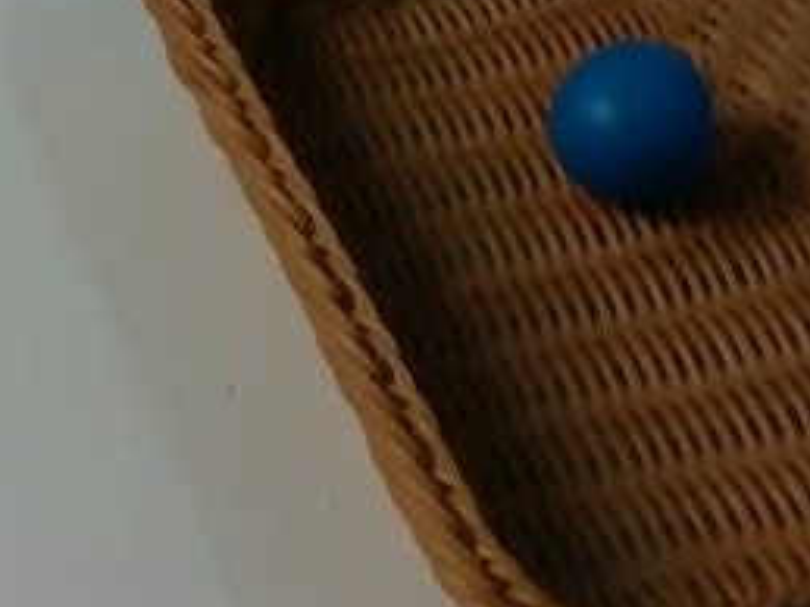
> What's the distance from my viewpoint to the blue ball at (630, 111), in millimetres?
approx. 513 millimetres
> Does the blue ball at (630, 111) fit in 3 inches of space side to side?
yes
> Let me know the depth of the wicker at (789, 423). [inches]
approx. 19.2 inches
